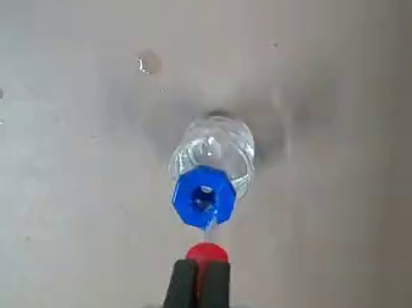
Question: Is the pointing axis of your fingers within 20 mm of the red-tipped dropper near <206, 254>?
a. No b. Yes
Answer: b

